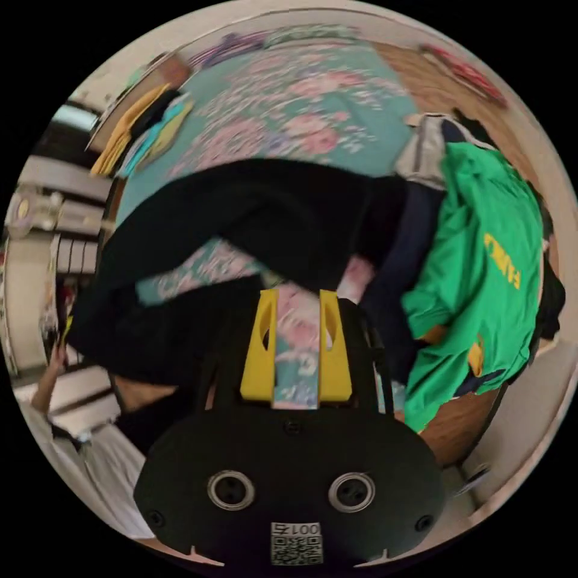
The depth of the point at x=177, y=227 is 35.2 centimeters.
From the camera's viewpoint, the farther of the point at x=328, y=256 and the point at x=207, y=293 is the point at x=207, y=293.
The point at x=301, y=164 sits 28.0 centimeters from the camera.
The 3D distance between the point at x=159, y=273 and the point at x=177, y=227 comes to 13.4 centimeters.
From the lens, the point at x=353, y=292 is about 27.4 centimeters away.
